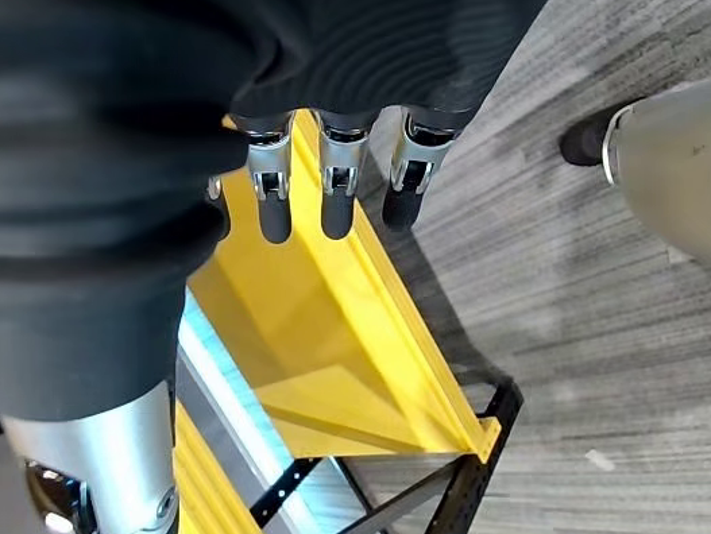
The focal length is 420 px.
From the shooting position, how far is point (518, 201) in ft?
2.041

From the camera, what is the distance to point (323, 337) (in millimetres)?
654

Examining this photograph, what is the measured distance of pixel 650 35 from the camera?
50.1 cm

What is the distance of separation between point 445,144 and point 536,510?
896mm

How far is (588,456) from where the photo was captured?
0.714 m

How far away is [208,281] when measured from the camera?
2.498 ft

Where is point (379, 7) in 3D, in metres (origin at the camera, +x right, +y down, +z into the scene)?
(0.003, -0.040, 0.069)

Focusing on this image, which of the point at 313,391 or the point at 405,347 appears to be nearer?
the point at 405,347

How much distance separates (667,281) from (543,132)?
239mm

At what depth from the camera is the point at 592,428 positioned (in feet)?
2.271

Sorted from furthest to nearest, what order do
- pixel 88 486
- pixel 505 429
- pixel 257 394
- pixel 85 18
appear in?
pixel 257 394 → pixel 505 429 → pixel 88 486 → pixel 85 18

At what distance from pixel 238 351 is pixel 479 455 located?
466mm

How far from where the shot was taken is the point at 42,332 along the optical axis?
51 mm

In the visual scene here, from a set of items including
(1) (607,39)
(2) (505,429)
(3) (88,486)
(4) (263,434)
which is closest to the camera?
(3) (88,486)

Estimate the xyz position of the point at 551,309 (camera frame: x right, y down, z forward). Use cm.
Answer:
(28.3, 6.4, 65.3)

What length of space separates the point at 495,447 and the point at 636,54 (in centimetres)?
51.2

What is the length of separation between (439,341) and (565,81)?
0.430m

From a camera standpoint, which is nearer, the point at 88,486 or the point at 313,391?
the point at 88,486

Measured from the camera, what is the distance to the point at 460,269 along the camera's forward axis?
700 mm

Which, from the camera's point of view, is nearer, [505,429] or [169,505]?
[169,505]

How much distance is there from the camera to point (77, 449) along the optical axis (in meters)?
0.063

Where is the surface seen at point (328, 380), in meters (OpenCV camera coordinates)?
(-0.045, 0.189, 0.693)
